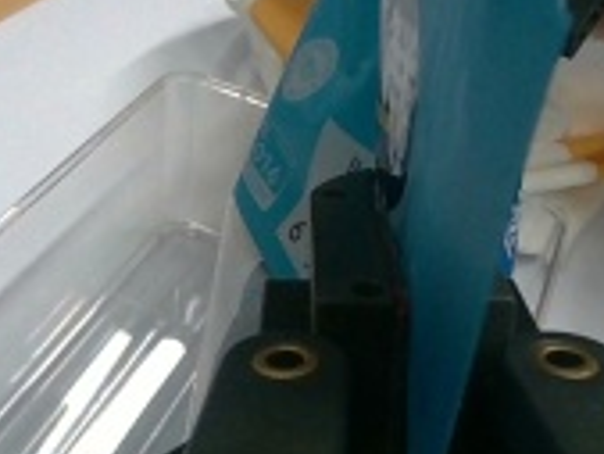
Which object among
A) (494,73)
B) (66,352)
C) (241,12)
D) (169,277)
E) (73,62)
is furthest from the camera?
(73,62)

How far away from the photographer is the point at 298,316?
0.09 meters

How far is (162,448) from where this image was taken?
0.27 metres

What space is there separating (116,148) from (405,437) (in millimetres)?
220

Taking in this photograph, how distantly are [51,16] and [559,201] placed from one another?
0.31 m

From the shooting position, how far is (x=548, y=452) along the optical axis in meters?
0.06

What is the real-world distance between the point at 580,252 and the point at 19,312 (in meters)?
0.25

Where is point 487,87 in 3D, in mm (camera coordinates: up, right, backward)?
(11, 15, -63)

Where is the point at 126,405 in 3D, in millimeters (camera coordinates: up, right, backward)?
(-63, -62, -277)

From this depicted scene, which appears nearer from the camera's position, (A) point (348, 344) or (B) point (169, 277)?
(A) point (348, 344)

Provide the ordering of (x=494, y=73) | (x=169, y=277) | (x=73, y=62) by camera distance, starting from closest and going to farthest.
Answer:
1. (x=494, y=73)
2. (x=169, y=277)
3. (x=73, y=62)

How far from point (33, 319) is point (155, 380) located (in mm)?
55

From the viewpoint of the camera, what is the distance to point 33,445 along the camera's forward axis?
0.26 meters

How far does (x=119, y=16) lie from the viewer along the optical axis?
0.48m

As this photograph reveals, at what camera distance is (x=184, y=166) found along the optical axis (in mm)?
330

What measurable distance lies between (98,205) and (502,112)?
0.26 m

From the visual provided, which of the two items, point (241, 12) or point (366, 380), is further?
point (241, 12)

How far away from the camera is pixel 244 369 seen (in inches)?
2.90

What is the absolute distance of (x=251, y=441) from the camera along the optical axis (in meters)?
0.06

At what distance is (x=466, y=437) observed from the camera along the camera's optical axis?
80 mm

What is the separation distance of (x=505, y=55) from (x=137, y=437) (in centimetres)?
23.7

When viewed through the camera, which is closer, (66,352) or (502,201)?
(502,201)

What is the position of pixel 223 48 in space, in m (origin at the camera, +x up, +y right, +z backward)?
(0.108, -0.047, -0.467)
